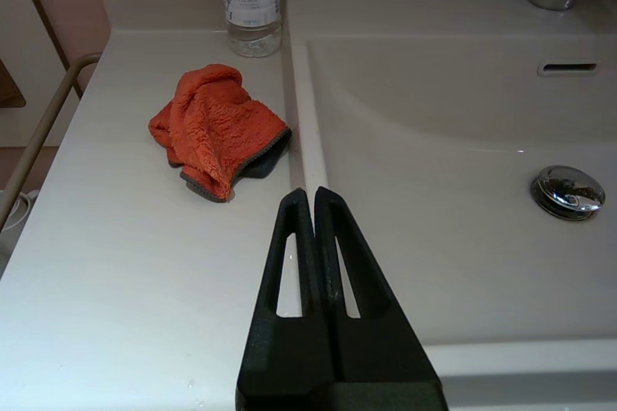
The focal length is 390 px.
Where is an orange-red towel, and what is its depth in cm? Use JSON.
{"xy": [217, 127], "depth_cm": 32.0}
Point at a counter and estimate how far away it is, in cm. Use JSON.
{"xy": [122, 278], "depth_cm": 28.5}
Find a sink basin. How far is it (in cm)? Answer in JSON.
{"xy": [459, 249], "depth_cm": 36.7}
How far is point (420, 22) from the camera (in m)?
0.419
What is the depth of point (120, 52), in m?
0.480
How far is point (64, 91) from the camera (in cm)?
46.6
